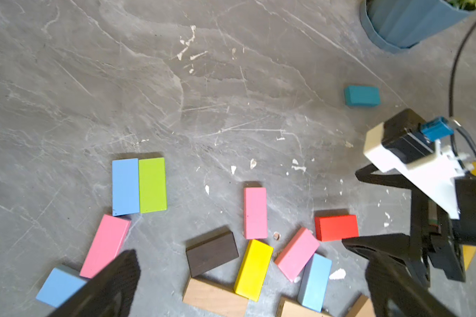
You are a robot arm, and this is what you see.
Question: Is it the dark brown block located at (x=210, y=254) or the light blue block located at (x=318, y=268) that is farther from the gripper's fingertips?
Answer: the light blue block

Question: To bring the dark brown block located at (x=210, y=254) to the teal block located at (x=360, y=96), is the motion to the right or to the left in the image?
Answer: right

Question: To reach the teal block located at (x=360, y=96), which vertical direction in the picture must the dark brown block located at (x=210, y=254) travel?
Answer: up

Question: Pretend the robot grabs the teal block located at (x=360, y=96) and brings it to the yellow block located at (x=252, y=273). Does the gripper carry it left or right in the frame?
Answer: left

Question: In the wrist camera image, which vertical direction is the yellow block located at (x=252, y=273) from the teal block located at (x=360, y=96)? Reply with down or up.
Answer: down

